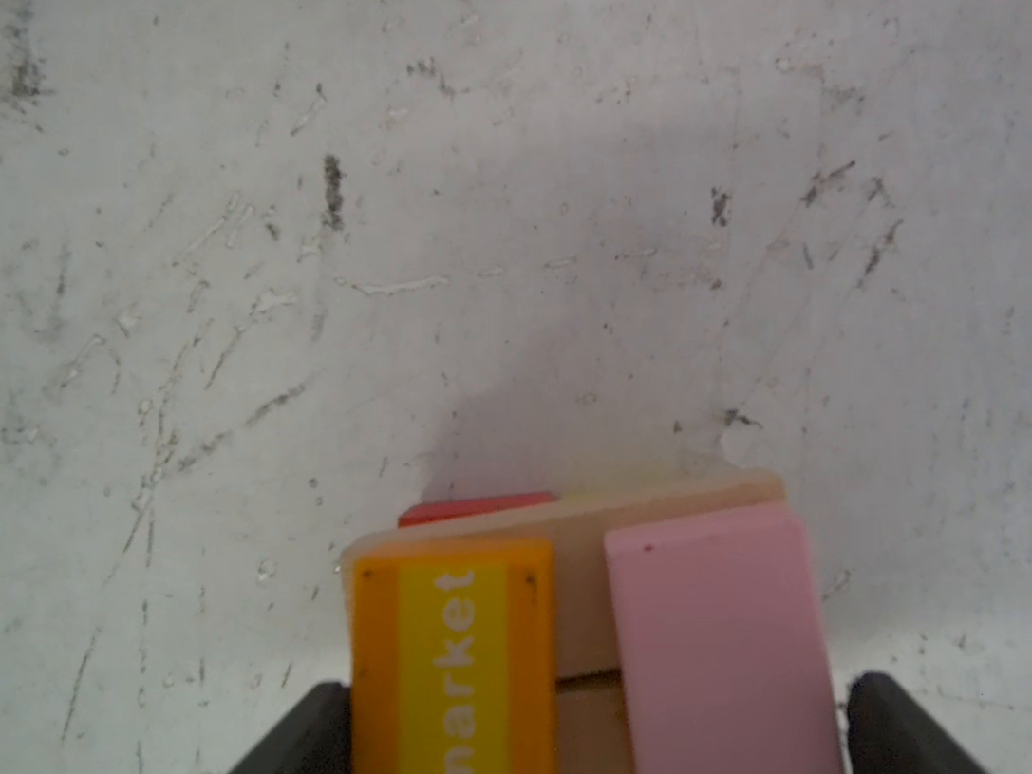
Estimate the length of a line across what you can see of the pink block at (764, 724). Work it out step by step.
Real span ~ 2.9 cm
Opposite edges: (634, 745), (835, 714)
Apparent span = sqrt((835 - 634)**2 + (745 - 714)**2) = 203 px
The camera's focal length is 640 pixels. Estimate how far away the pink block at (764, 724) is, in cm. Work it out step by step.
Distance = focal length * real span / apparent span = 640 * 2.9 / 203 = 9.1 cm
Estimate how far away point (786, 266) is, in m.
0.139
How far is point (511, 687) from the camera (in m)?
0.093
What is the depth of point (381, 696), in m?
0.092
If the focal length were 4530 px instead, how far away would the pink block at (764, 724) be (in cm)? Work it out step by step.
Distance = focal length * real span / apparent span = 4530 * 2.9 / 203 = 64.7 cm
